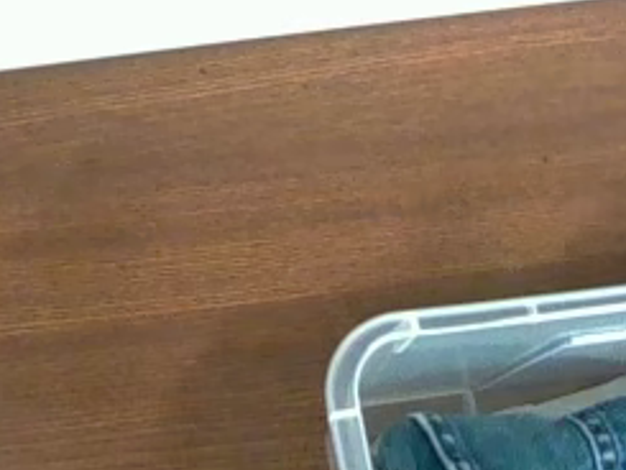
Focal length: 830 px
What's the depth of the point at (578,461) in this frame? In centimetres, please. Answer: Close to 31.9cm.
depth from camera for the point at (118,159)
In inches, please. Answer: Roughly 17.5in.
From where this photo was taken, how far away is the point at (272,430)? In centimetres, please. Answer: Somewhere near 40.9cm.
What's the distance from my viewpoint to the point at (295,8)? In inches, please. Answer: Maybe 18.0in.
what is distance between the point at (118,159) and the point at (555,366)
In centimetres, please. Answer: roughly 24.2cm
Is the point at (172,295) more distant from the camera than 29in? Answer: Nope
